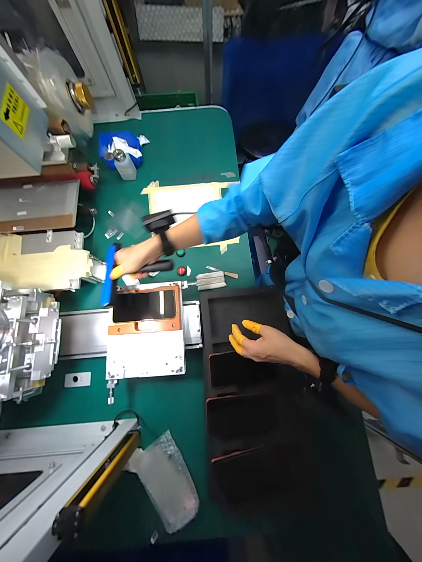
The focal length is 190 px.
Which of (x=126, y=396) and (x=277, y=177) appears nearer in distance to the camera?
(x=277, y=177)

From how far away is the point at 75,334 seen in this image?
51.5 centimetres

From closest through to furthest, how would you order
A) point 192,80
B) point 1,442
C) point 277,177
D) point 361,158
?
point 361,158, point 277,177, point 1,442, point 192,80

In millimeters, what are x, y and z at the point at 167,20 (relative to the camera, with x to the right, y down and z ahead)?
(-168, -1017, 722)

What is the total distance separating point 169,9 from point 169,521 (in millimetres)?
1637

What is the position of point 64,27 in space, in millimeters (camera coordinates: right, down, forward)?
(-446, -771, 564)

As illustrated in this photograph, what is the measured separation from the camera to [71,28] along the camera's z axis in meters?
0.557

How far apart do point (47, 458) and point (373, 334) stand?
70.5cm

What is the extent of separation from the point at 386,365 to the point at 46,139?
80.9 centimetres

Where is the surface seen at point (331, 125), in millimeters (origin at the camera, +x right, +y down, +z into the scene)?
(130, -169, 201)

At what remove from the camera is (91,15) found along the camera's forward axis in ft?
1.734

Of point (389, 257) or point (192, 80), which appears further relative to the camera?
point (192, 80)

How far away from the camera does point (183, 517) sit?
0.455 m

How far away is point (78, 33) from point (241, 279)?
2.964 ft

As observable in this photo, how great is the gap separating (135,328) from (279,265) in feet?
1.300

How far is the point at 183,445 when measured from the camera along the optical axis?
1.700ft

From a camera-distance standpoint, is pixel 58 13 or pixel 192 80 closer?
pixel 58 13

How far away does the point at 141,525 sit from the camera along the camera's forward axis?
0.481 meters

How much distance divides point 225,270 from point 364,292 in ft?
1.518

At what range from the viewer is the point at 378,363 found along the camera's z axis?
0.631ft

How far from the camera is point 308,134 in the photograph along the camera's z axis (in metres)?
0.218

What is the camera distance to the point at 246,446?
414 mm

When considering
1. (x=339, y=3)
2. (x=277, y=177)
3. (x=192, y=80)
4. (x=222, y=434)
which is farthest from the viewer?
(x=192, y=80)
